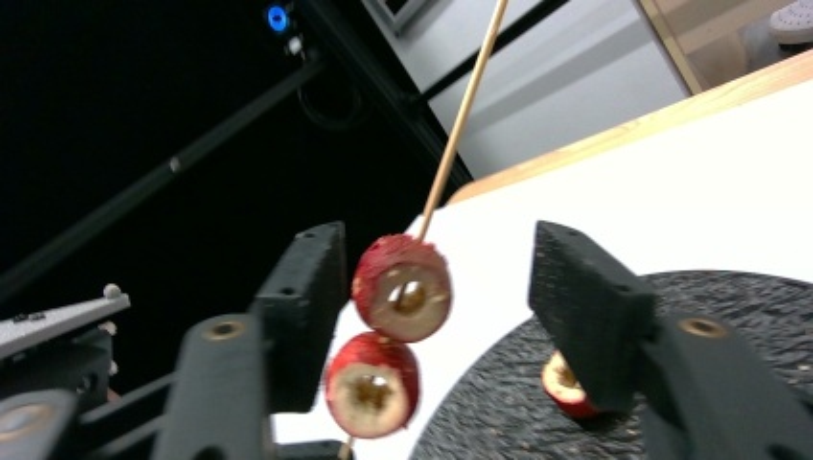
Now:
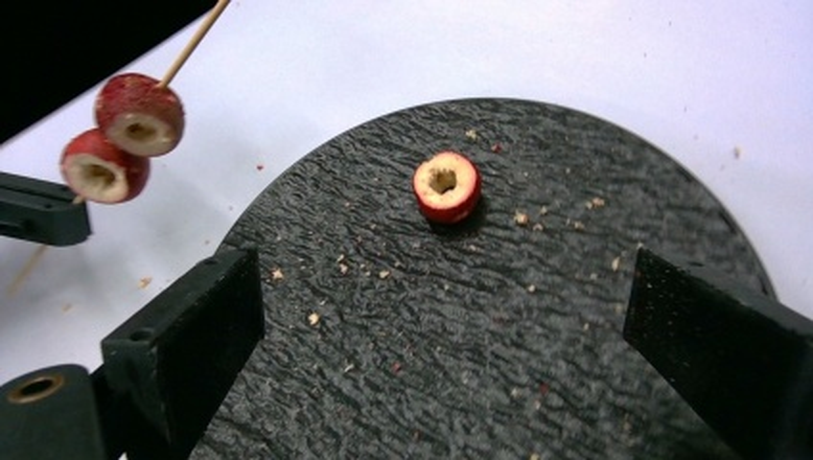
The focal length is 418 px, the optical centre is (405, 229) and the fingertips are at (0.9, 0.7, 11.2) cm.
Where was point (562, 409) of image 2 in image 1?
out of view
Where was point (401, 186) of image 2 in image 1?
[535, 397]
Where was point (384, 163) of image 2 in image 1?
[512, 382]
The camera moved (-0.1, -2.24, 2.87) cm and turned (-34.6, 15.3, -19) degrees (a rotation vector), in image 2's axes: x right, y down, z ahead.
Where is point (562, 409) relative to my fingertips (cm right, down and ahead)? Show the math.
Same point in image 1: out of view, so can't triangulate
Depth ≈ 13.1 cm
Right of the camera = (x - centre x) × depth / focal length = (562 - 405) × 13.1 / 418 = 4.9 cm
Down from the camera = (y - centre y) × depth / focal length = (409 - 229) × 13.1 / 418 = 5.6 cm
Offset = (right, down, depth) - fingertips = (4.9, 5.6, 13.1) - (0.9, 0.7, 11.2) = (4.0, 4.9, 1.9) cm
Between the fingers? no
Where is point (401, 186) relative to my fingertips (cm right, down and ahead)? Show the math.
Same point in image 1: (535, 397)
Lens distortion: small
Corrected for the turn = (535, 397) rotated by (34.6, -15.3, 19) degrees = (399, 149)
Disparity in y = 149 - 186 = -37 px
Pixels from centre = 149 - 229 = -80 px
Depth = (focal length × move down - pixels from centre × move ahead) / disparity = (418 × (-2.24) - (-80) × 2.87) / (-37) = (-936.32 - (-229.6)) / (-37) = -706.72 / (-37) = 19.1 cm
Right of the camera = (x - centre x) × depth / focal length = (401 - 405) × 19.1 / 418 = -0.2 cm
Down from the camera = (y - centre y) × depth / focal length = (186 - 229) × 19.1 / 418 = -2.0 cm
Offset = (right, down, depth) - fingertips = (-0.2, -2.0, 19.1) - (0.9, 0.7, 11.2) = (-1.1, -2.7, 7.9) cm
Between the fingers? no
